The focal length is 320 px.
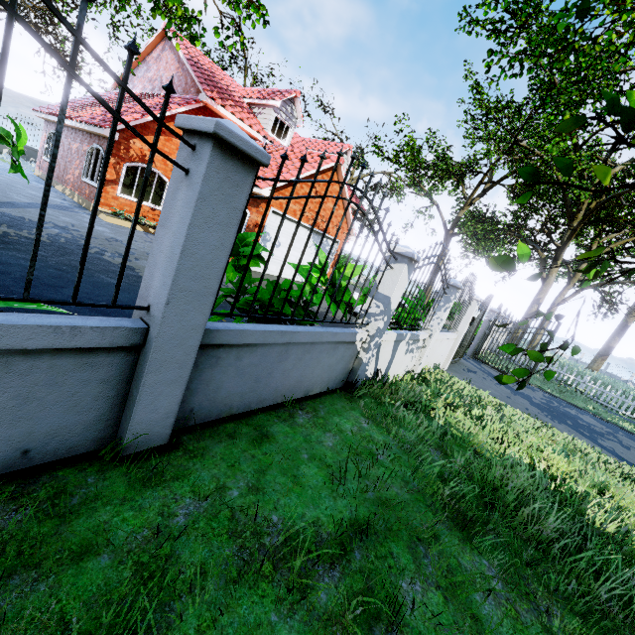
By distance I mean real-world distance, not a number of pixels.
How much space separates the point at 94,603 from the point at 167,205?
2.09 meters

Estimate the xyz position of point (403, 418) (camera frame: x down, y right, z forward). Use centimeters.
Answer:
(149, 127, 470)

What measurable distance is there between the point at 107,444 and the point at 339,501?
1810 mm

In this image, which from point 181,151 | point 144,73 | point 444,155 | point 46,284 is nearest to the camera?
point 181,151

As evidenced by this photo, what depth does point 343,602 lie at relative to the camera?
185 cm

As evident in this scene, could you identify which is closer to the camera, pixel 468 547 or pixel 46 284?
pixel 468 547

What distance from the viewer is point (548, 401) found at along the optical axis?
40.2 ft

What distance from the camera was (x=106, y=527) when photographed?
175 centimetres

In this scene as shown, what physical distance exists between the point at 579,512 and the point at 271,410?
380 cm

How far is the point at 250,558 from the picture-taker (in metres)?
1.89

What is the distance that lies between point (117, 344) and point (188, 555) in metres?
1.28

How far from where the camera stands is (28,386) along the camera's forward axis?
5.65ft

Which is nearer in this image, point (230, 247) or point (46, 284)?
point (230, 247)

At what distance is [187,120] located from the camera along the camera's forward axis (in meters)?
1.87

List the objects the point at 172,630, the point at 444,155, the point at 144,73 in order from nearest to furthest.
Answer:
the point at 172,630
the point at 144,73
the point at 444,155

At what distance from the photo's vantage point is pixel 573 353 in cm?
117

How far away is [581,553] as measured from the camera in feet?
9.67

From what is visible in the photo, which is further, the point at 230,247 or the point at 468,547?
the point at 468,547

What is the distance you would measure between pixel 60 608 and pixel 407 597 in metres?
1.89

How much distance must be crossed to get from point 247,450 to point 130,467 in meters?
0.90

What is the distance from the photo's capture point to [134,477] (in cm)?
210

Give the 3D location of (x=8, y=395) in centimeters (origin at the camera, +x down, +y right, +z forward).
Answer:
(41, -163, 167)

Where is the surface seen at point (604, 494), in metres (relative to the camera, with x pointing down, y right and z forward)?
(2.68, 4.34, 4.80)
